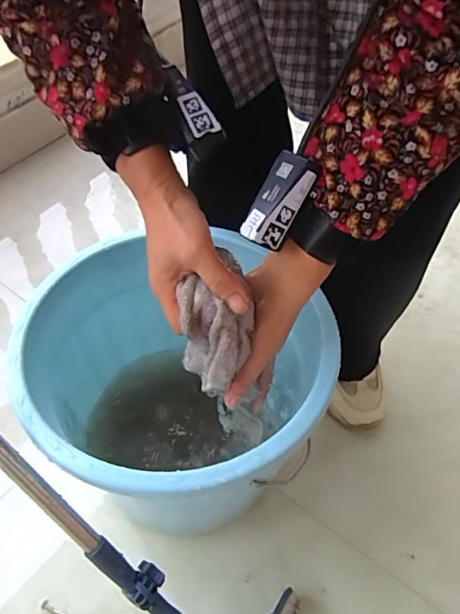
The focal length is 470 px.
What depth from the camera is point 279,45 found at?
42.2 centimetres

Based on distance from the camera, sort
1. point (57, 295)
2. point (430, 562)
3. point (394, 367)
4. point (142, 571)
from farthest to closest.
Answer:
point (394, 367), point (430, 562), point (57, 295), point (142, 571)

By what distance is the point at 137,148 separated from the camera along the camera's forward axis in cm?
37.4

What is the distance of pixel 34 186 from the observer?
1.180 m

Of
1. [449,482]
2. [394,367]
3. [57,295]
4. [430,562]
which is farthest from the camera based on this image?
[394,367]

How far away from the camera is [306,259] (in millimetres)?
396

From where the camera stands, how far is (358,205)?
14.20 inches

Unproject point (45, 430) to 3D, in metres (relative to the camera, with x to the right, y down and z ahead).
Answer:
(-0.161, 0.108, 0.384)

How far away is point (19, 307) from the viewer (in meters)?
1.462

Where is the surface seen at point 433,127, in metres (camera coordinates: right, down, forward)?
(0.129, -0.113, 0.330)

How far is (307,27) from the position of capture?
0.421 m

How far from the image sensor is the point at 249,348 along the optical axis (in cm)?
40.9

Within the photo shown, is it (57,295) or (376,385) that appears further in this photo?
(376,385)

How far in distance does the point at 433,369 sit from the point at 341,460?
9.07 inches

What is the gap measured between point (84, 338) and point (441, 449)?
20.98 inches

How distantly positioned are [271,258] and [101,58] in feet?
0.649

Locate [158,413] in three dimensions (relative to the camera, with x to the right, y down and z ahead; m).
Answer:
(-0.100, 0.149, 0.622)

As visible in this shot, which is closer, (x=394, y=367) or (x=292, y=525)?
(x=292, y=525)

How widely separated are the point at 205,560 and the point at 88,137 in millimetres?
509

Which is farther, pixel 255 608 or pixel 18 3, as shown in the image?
pixel 255 608

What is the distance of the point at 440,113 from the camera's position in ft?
1.072

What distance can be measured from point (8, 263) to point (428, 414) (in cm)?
122.6
